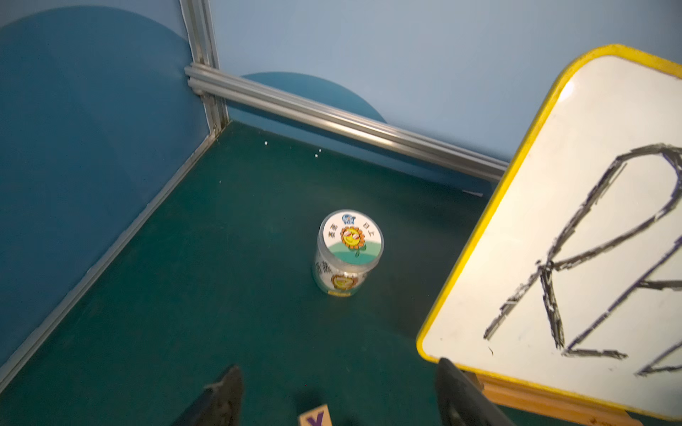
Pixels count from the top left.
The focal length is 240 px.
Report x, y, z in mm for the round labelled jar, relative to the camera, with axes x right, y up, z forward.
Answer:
(16, -7, 290)
